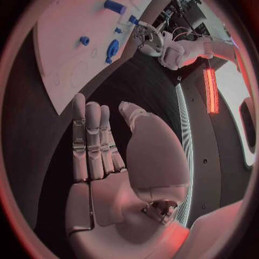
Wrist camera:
Depth to the spot at pixel (87,59), please.
[A] 3.7 in
[B] 2.4 in
[C] 1.5 in
[D] 5.7 in
D
Depth to the spot at pixel (95,74), please.
[A] 19.3 in
[B] 9.4 in
[C] 39.7 in
[D] 81.7 in
B
Depth to the spot at pixel (85,58), please.
[A] 15.1 in
[B] 8.9 in
[C] 5.2 in
C
Depth to the spot at pixel (90,66), please.
[A] 6.9 in
[B] 3.3 in
[C] 14.8 in
[D] 31.5 in
A
Depth to the spot at pixel (63,126), please.
[A] 2.4 in
[B] 4.4 in
[C] 15.8 in
[D] 8.4 in
D
